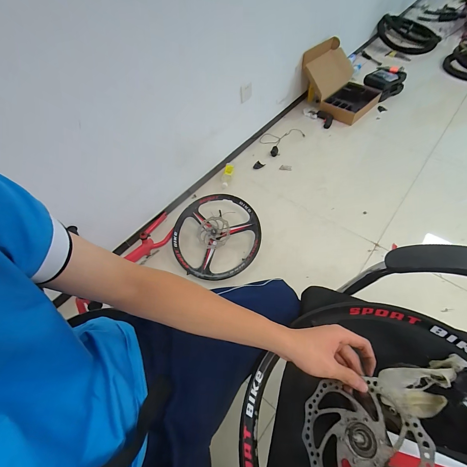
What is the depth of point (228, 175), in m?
1.352
